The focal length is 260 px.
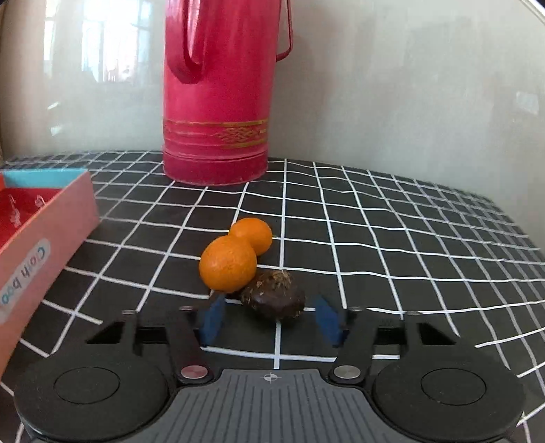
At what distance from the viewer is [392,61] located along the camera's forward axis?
1.107ft

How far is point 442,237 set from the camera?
0.27 metres

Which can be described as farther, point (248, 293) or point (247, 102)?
point (247, 102)

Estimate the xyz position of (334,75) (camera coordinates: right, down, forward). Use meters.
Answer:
(0.099, -0.233, 0.361)

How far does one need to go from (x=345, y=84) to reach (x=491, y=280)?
348 millimetres

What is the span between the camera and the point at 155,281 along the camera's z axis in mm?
170

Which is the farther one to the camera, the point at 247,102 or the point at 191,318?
the point at 247,102

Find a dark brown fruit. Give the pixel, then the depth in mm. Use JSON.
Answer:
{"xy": [274, 300], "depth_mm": 144}

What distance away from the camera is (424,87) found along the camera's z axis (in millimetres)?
352

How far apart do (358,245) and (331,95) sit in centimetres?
26.9

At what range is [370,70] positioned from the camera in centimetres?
35.1

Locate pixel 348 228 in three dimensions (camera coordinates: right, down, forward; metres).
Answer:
(0.077, 0.007, 0.255)

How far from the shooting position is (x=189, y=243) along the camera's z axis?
0.21 metres

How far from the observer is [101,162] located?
354 millimetres

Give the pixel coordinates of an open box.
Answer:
[38,244]

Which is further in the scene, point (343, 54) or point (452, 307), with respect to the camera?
point (343, 54)

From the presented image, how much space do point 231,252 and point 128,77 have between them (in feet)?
1.36

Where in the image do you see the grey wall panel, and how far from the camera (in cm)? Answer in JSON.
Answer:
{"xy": [410, 98], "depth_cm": 36.7}

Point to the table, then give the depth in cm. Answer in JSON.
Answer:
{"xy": [392, 244], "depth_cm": 24.0}

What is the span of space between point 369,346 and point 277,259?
142mm

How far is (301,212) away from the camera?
0.895 feet

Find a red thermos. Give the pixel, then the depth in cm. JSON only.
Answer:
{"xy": [219, 88], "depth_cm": 25.0}
